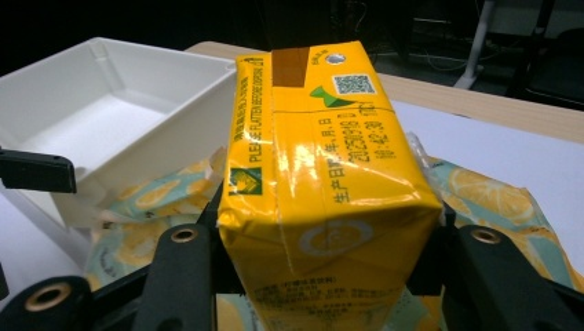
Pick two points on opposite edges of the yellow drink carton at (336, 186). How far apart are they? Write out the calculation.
Real size ≈ 4.4 cm
Edges: (225, 186), (429, 186)
Size in the image = 429 - 225 = 204 px
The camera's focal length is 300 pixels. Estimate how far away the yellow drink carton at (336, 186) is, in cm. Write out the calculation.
Depth = focal length · real size / size in the image = 300 · 4.4 / 204 = 6.5 cm
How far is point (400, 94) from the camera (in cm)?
38.9
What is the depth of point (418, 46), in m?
1.897
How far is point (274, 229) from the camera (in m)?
0.061
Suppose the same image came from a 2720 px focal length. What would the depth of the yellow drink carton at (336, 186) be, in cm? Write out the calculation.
Depth = focal length · real size / size in the image = 2720 · 4.4 / 204 = 58.7 cm
